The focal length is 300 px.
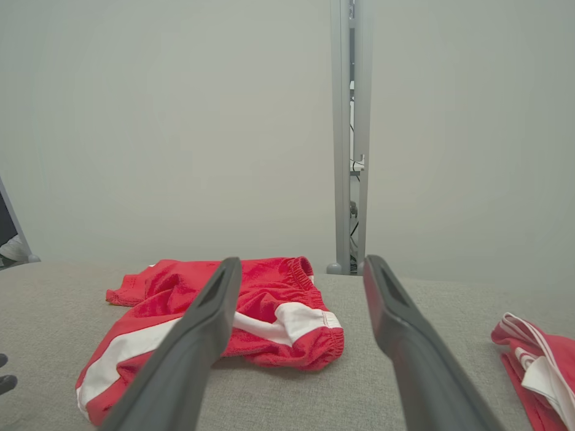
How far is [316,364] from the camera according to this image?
0.261 meters

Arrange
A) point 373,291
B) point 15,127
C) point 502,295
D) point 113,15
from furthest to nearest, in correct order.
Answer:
point 15,127, point 113,15, point 502,295, point 373,291

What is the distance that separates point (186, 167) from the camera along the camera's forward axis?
2.464 feet

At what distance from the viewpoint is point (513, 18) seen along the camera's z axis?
50.6 centimetres

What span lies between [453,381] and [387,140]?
0.629 metres

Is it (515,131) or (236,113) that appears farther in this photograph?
(236,113)

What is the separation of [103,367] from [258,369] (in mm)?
130

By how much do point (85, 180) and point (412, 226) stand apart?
853mm

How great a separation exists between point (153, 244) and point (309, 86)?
581 mm

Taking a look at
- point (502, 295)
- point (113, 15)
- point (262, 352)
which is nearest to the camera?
point (262, 352)

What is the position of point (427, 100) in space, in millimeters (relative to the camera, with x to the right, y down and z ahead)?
(278, -228, 588)

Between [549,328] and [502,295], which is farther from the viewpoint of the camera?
[502,295]

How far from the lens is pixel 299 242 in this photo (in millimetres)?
746

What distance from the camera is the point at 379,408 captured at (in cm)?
22.8

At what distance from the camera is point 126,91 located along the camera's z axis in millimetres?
725

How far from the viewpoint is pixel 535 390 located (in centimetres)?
20.3

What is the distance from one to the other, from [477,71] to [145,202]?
81.2 centimetres

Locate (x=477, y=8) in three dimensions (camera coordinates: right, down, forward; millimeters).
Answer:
(343, -374, 519)

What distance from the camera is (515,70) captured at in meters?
0.529

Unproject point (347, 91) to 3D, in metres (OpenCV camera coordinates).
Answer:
(0.125, -0.260, 0.625)

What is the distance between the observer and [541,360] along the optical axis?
21.9 cm

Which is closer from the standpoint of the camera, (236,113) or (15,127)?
(236,113)

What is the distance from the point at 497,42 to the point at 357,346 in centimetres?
59.1
